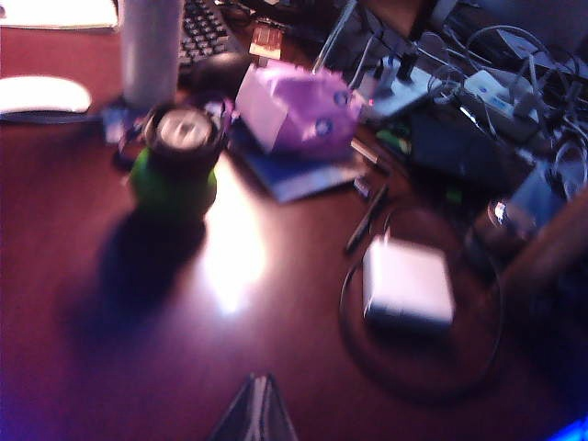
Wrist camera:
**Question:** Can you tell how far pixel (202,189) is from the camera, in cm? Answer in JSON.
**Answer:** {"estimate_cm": 37.5}

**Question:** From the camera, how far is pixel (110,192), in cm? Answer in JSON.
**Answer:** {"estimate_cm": 42.1}

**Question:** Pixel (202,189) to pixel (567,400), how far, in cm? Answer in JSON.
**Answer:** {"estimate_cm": 38.8}

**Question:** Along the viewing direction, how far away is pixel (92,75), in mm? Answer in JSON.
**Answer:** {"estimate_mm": 552}

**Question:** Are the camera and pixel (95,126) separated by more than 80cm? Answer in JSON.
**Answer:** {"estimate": false}

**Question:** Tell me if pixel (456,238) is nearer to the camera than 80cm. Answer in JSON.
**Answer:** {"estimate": true}

